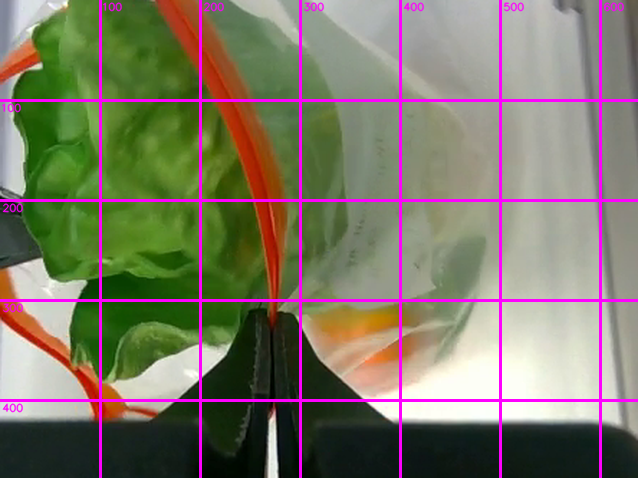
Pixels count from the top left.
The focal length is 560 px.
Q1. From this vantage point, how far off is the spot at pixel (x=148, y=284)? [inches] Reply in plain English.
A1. It's about 6.1 in away.

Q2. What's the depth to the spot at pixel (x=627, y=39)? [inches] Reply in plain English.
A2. Roughly 11.5 in from the viewpoint.

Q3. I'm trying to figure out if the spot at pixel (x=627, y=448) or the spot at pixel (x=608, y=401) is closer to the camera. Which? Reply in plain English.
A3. The spot at pixel (x=627, y=448) is closest.

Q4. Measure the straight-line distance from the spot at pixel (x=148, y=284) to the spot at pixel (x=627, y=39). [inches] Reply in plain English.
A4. Estimated: 10.6 in.

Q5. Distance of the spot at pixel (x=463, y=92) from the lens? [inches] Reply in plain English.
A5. The camera is 13.3 in from the spot at pixel (x=463, y=92).

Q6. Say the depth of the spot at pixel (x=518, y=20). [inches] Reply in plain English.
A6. That's 12.7 in.

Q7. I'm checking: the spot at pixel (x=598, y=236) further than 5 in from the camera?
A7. Yep

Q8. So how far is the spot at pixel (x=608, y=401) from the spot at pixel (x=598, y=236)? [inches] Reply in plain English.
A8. That's roughly 3.3 in.

